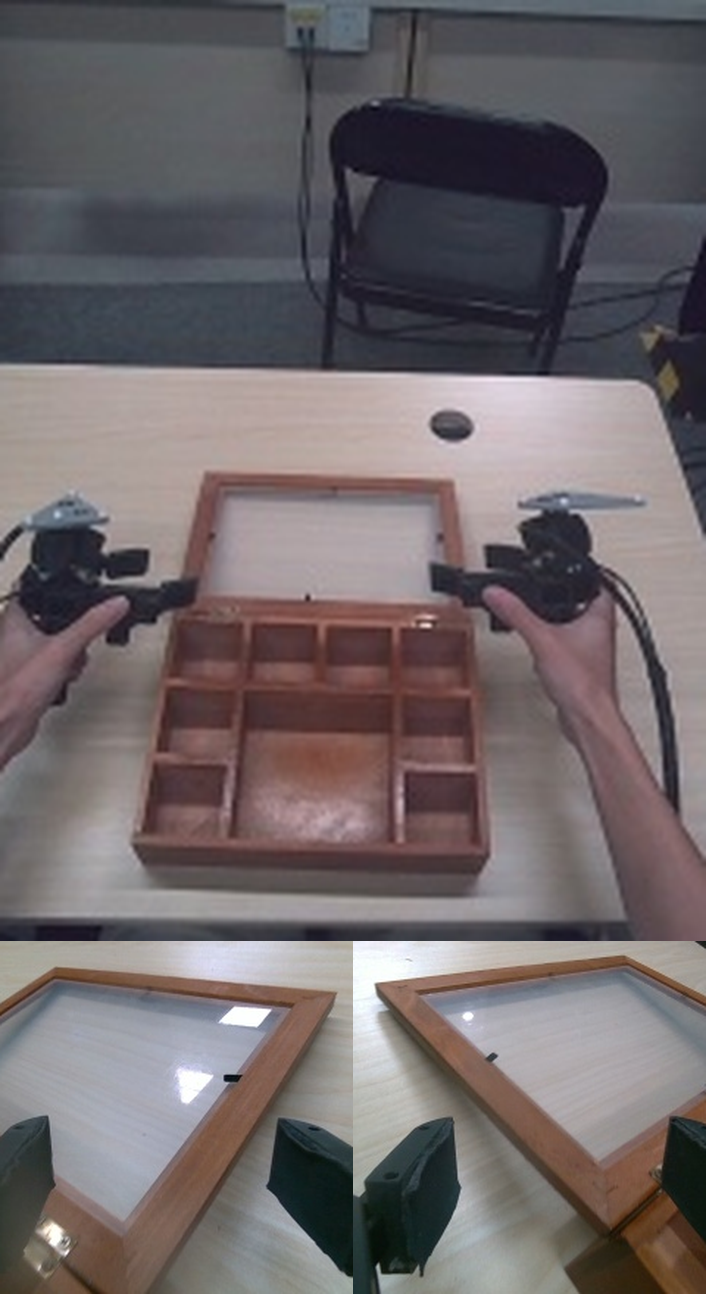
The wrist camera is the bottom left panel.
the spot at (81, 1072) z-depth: 236 millimeters
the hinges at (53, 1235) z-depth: 98 millimeters
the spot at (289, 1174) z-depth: 89 millimeters
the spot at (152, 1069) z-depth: 220 millimeters
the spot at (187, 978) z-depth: 260 millimeters
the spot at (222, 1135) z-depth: 140 millimeters
